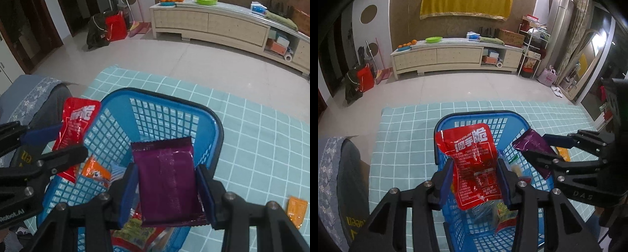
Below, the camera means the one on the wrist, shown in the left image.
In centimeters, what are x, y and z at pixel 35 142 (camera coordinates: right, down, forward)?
(-12.2, 1.6, 12.0)

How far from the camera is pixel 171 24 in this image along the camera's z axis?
1209 millimetres

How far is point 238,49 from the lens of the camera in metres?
1.142

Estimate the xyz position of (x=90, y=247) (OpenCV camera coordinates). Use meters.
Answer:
(-0.027, 0.047, 0.042)

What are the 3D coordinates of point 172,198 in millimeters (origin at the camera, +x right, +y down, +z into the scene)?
(12, 55, 105)

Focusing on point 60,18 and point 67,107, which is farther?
point 60,18

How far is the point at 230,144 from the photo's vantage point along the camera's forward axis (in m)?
0.272

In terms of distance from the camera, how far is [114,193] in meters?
0.079

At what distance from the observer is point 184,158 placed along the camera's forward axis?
0.117 meters

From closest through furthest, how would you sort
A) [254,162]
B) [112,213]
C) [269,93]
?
1. [112,213]
2. [254,162]
3. [269,93]

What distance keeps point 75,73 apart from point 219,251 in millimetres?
1649

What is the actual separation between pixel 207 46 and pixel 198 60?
0.273 meters

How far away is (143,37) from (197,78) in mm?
906

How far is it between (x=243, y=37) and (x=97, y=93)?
4.190 ft

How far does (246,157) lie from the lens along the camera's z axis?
25.0 centimetres

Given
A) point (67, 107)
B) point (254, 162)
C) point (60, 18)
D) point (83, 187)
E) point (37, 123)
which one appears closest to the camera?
point (67, 107)

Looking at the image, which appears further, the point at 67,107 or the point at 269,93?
the point at 269,93

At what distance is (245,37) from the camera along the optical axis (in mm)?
980

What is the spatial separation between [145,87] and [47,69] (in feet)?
6.546

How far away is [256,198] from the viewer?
205 millimetres

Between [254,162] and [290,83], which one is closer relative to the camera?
[254,162]

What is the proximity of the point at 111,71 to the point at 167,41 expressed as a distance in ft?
3.691

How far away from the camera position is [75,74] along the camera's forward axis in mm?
1309
